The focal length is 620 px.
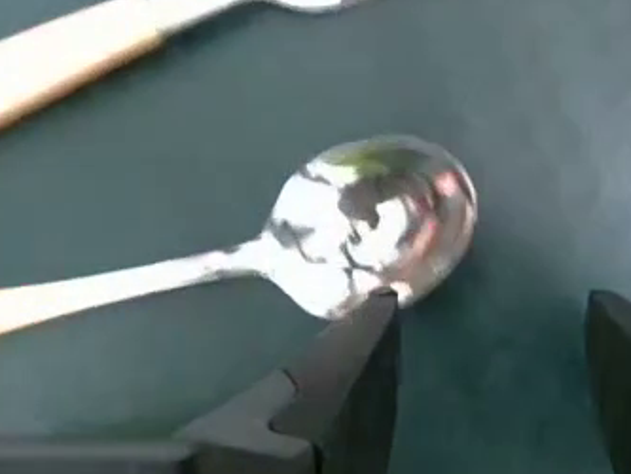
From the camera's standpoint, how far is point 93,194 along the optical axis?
0.16 m

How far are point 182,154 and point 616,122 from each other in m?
0.10

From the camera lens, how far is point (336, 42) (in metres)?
0.14

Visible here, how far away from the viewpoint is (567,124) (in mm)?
121

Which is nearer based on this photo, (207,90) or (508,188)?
(508,188)

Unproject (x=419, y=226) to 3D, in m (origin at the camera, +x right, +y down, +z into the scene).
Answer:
(0.021, -0.002, 0.120)

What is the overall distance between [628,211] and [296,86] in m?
0.08

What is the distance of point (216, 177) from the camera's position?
0.15m

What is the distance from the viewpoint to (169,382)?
5.87 inches

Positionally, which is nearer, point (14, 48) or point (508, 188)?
point (508, 188)

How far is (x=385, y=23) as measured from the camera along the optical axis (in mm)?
138

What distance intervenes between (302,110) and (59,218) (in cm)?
6.7

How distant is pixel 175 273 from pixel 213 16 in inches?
2.43

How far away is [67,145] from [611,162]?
0.13m

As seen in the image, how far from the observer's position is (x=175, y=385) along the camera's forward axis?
148mm

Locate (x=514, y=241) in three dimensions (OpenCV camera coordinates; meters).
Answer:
(0.041, 0.001, 0.123)

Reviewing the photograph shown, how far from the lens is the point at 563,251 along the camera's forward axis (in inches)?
4.70

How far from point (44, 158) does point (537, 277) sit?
0.407ft

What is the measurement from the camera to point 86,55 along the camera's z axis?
156 mm

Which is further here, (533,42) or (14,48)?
(14,48)

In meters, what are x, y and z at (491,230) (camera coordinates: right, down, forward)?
(0.037, -0.001, 0.125)
